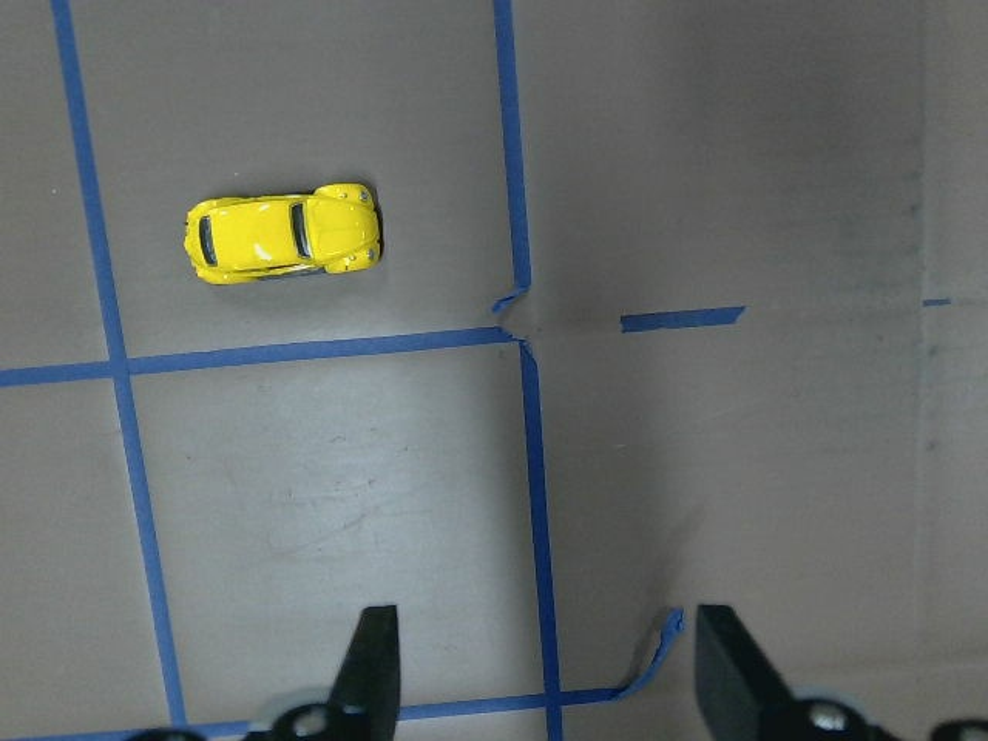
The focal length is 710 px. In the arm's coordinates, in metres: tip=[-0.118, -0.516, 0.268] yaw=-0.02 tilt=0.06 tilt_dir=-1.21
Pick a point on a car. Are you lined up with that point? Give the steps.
Car: at (241, 240)
Where the gripper would land: (508, 395)
Offset right in the picture ~ -0.142 m
Offset up in the picture ~ 0.093 m
Picture right, in the arm's axes = (cos(yaw), sin(yaw)) = (cos(-0.02), sin(-0.02)) = (1.000, -0.020)
Picture up, in the arm's axes = (-sin(yaw), cos(yaw)) = (0.020, 1.000)
Move = offset right * picture right + offset up * picture up = -0.142 * (1.000, -0.020) + 0.093 * (0.020, 1.000) = (-0.140, 0.096) m
Goal = tip + move = (-0.118, -0.516) + (-0.140, 0.096) = (-0.258, -0.420) m
Length of the move = sqrt((-0.140)**2 + 0.096**2) = 0.170 m
Lined up (within 0.02 m)? 0.170 >= 0.02, so no
